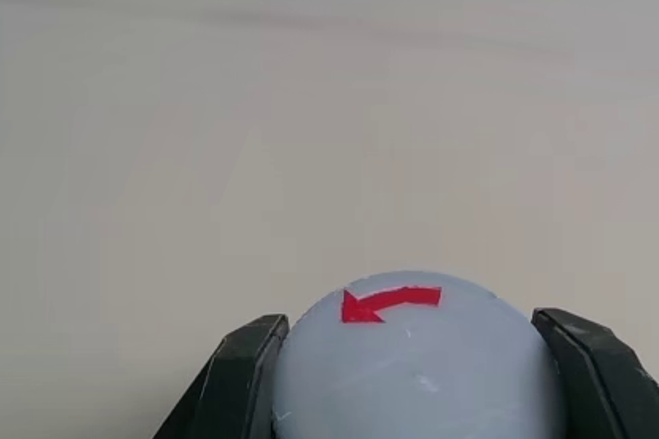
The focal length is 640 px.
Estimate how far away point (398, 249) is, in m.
0.251
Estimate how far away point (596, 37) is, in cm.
36.7
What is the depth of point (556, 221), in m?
0.260
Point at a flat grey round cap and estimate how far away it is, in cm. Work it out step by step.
Position in the image: (417, 416)
Edge pixels: (274, 411), (556, 411)
Apparent size = 556 - 274 = 282 px
Actual size ≈ 4.7 cm
Distance = focal length × actual size / apparent size = 640 × 4.7 / 282 = 10.7 cm
